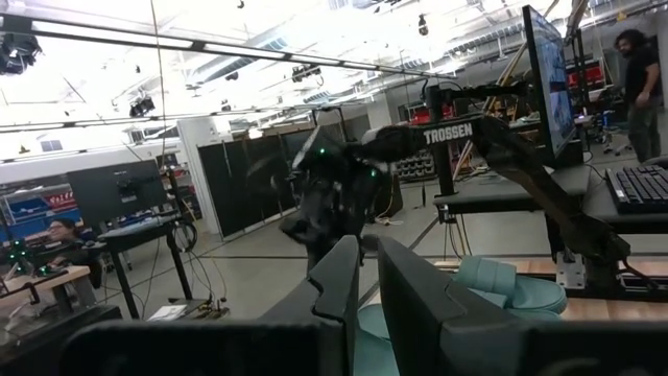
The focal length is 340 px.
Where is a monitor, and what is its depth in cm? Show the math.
Location: (119, 189)
Endpoints: (110, 166), (125, 214)
Span in pixels = √((125 - 110)² + (214 - 166)²) = 50 px
True span ≈ 40.6 cm
Depth = focal length × true span / span in pixels = 340 × 40.6 / 50 = 276.1 cm
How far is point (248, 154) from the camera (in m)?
5.534
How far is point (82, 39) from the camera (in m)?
2.310
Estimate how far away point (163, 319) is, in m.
2.924
